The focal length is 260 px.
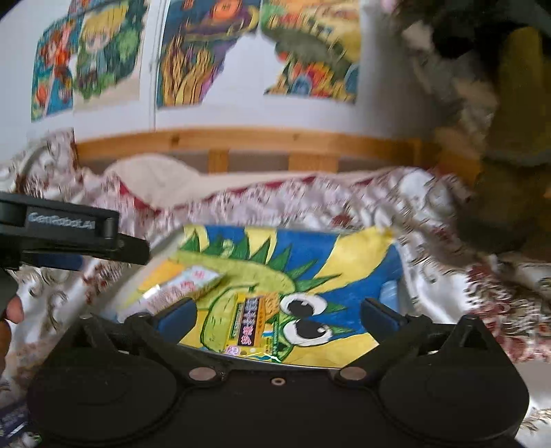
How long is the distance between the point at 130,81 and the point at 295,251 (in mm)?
636

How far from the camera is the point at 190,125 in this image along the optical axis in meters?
0.596

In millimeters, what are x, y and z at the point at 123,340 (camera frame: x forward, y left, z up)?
(70, 53, -35)

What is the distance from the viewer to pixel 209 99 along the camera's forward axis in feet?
1.873

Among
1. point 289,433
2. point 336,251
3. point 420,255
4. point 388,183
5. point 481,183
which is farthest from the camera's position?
point 388,183

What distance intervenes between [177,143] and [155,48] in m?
0.300

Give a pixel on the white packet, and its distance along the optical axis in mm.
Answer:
(183, 286), 323 mm

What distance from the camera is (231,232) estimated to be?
1.431 feet

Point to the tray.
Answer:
[362,255]

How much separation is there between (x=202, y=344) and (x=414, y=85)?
76.6cm

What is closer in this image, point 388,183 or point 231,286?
point 231,286

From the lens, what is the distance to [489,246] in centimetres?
25.9

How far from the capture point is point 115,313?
0.859ft

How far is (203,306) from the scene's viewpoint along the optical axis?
0.981 feet

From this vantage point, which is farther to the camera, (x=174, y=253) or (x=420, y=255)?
(x=174, y=253)

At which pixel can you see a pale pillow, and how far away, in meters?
[155, 179], 0.539 meters

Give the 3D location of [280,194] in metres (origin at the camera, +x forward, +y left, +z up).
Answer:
(0.504, -0.002, 0.085)

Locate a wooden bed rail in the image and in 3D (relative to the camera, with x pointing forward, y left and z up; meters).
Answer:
[258, 141], at (0.567, 0.048, 0.221)

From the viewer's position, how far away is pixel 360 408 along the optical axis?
0.044 metres

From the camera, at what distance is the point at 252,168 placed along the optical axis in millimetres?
591

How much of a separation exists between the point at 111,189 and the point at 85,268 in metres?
0.187
